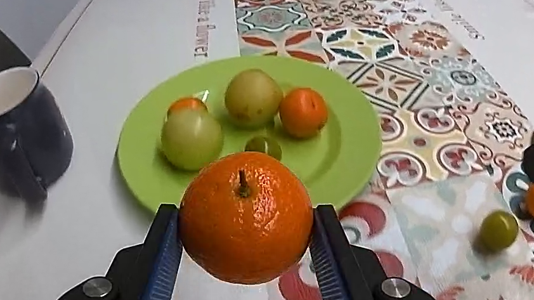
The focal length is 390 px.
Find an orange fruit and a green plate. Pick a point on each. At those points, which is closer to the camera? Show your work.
Orange fruit: pixel (244, 212), depth ≈ 9.9 cm
Green plate: pixel (336, 161), depth ≈ 29.5 cm
Depths: 9.9 < 29.5
Closer: orange fruit
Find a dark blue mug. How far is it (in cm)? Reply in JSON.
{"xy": [19, 135], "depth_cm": 26.7}
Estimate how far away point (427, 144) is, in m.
0.317
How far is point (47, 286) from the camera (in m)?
0.233
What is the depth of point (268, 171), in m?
0.109
